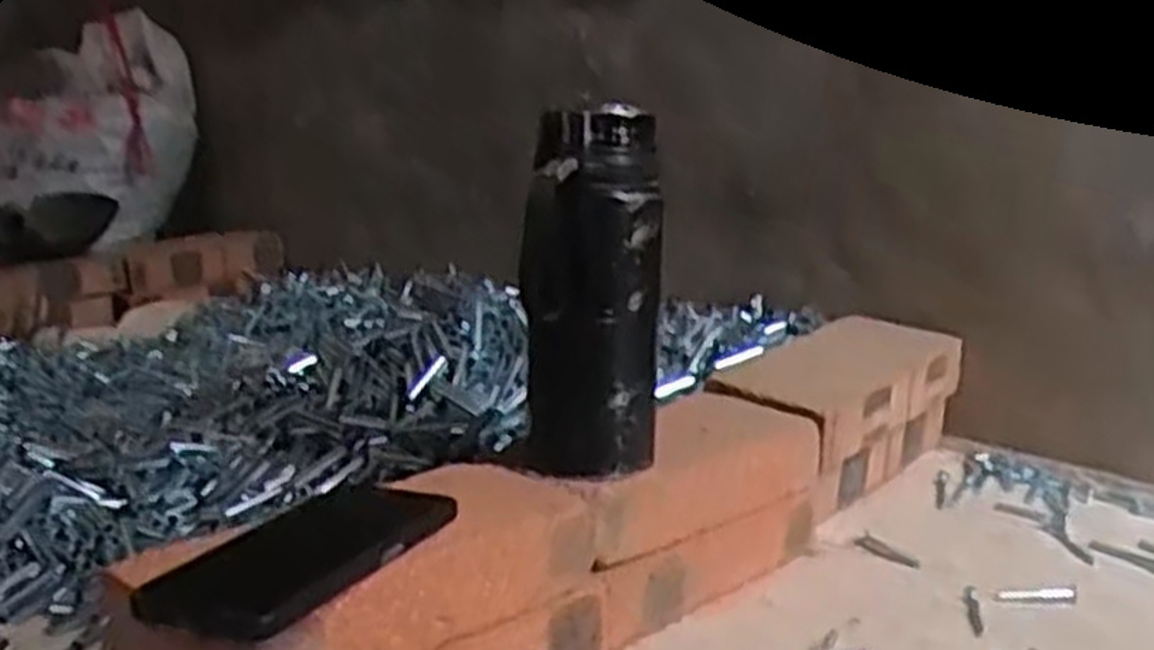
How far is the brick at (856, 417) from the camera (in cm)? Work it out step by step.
Endpoints: (705, 389), (961, 341)
Actual size ≈ 22.0 cm
Size in pixels = √((961 - 705)² + (389 - 341)²) = 260 px
Focal length ≈ 1130 px
Distance from the camera = focal length · actual size / size in pixels = 1130 · 22.0 / 260 = 95.6 cm
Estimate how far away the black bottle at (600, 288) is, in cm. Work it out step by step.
Endpoints: (593, 107), (593, 477)
Actual size ≈ 22.1 cm
Size in pixels = 477 - 107 = 370 px
Distance from the camera = focal length · actual size / size in pixels = 1130 · 22.1 / 370 = 67.5 cm
